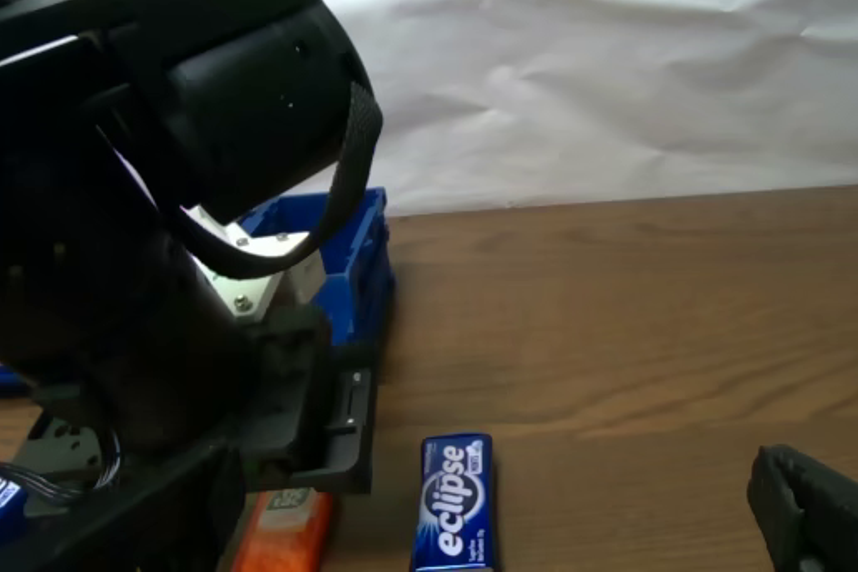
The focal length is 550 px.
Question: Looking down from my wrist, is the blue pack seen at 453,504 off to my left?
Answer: Yes.

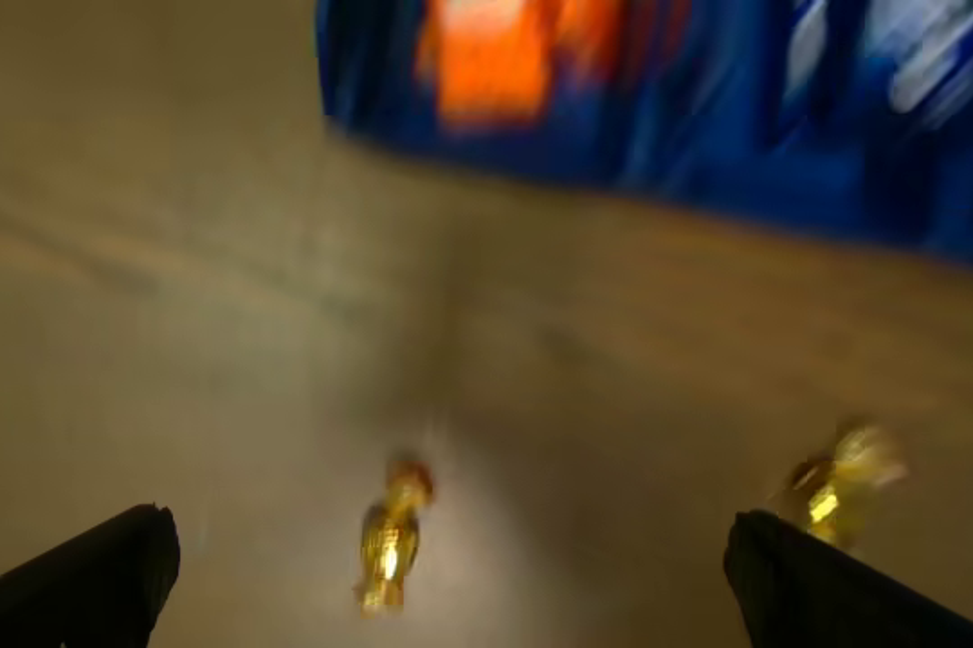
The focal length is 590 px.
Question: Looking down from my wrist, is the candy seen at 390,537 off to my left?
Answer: Yes.

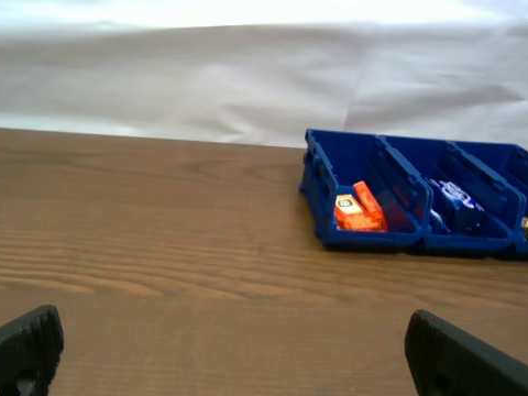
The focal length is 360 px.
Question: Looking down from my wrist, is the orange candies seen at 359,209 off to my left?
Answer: No.

